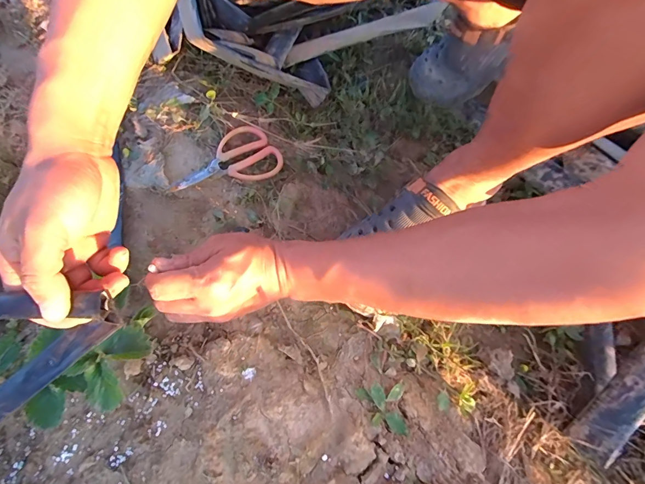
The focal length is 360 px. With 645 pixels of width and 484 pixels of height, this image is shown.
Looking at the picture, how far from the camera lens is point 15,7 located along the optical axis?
0.614m

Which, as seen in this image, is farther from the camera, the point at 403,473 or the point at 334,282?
the point at 403,473

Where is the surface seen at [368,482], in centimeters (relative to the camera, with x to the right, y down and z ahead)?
(3.9, 21.1, 32.4)

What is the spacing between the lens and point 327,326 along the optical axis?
407mm

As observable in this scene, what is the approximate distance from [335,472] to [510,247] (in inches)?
9.52

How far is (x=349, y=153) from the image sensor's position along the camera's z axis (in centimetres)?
56.8

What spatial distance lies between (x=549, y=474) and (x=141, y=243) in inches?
20.16

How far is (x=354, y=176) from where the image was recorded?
0.555 metres

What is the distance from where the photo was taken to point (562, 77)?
0.211 metres

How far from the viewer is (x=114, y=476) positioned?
11.78 inches

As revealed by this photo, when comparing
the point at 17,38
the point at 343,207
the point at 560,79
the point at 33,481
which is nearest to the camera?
the point at 560,79

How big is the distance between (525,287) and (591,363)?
33.3 centimetres

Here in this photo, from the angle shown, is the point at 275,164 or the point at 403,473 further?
the point at 275,164

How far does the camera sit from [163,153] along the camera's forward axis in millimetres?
489

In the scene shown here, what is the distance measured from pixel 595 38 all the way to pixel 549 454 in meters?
0.406

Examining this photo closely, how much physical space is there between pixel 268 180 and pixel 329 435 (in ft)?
1.052

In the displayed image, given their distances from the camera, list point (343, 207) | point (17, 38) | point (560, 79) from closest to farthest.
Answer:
point (560, 79), point (343, 207), point (17, 38)

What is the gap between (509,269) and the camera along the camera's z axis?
0.223 meters

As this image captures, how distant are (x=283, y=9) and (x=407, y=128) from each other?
0.943 feet

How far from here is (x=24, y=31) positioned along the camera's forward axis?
1.966 feet

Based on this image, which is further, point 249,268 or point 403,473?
point 403,473

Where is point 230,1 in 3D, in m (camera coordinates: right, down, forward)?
(-0.139, -0.357, 0.526)

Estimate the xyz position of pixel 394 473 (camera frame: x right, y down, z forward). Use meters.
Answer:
(0.064, 0.209, 0.337)
